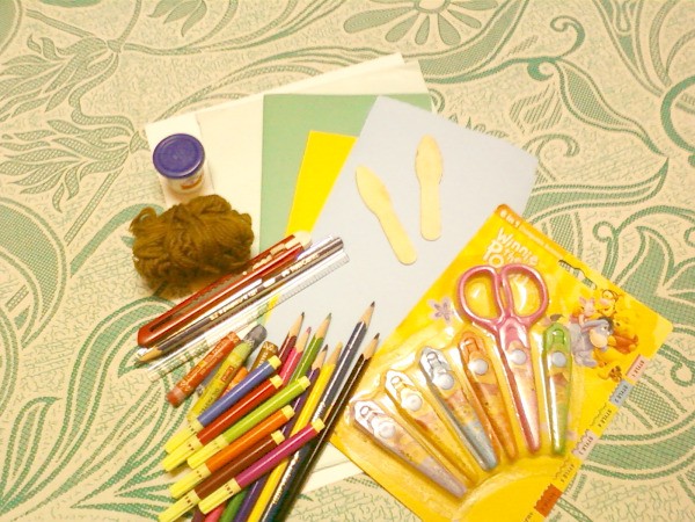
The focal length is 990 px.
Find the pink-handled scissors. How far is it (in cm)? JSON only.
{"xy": [511, 338], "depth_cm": 74.4}
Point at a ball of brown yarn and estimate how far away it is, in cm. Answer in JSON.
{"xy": [191, 241], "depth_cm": 72.9}
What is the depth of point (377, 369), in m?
0.743
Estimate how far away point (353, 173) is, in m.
0.800
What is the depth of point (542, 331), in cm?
74.9
